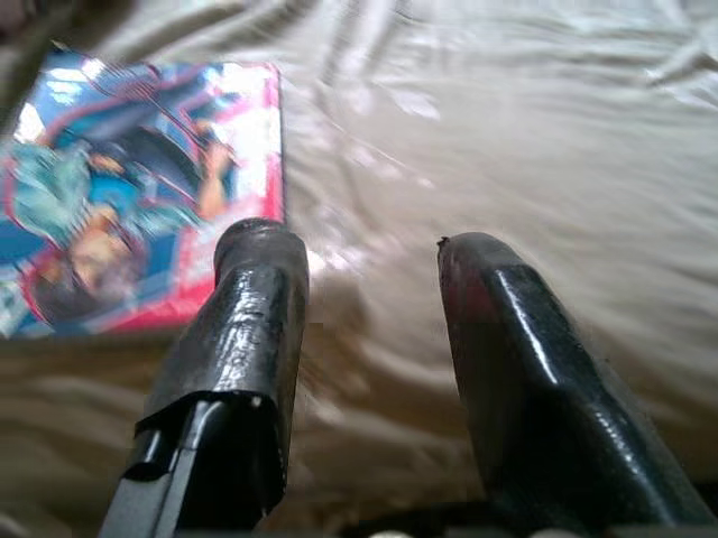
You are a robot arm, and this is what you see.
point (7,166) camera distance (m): 0.244
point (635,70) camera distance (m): 0.419
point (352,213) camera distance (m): 0.268
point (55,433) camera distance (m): 0.203
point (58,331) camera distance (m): 0.199
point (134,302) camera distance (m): 0.210
